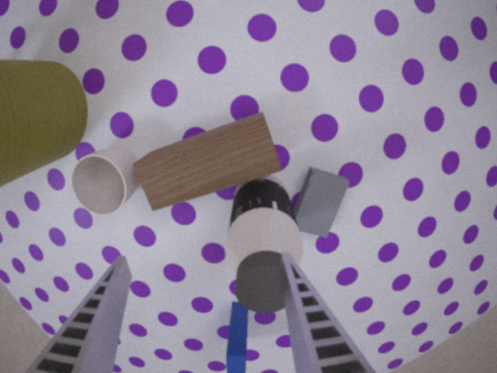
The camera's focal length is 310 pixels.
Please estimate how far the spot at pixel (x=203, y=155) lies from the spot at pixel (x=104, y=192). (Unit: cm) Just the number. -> 11
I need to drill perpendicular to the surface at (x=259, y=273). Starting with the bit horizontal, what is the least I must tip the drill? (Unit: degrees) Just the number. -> 90
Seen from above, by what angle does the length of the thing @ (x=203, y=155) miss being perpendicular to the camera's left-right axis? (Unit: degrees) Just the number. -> 69
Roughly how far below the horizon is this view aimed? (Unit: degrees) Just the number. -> 71
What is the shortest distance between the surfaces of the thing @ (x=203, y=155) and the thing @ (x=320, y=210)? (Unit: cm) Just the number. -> 3
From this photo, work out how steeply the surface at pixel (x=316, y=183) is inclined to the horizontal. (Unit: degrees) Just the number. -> 0
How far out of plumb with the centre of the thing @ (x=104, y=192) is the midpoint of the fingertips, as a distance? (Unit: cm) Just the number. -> 10
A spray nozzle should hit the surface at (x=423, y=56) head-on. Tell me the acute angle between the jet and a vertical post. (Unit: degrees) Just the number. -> 0
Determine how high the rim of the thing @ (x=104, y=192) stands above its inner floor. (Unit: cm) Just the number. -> 4
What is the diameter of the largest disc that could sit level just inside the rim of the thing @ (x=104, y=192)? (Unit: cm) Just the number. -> 5
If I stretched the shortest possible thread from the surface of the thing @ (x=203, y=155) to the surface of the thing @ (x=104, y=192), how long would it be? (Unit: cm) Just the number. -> 1
